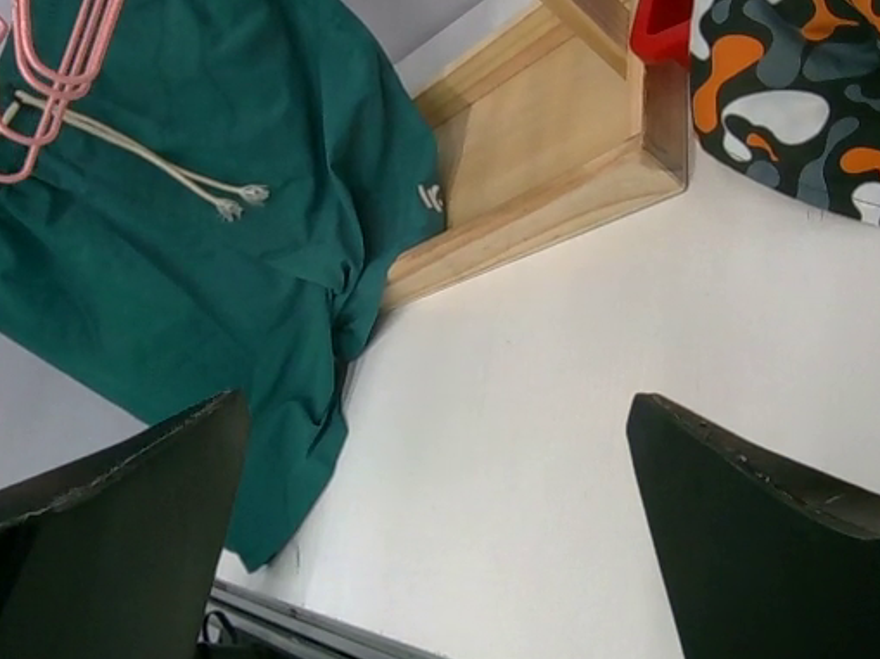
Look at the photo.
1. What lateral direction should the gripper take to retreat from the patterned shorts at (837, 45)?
Left
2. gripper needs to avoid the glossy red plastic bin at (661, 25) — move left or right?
Left
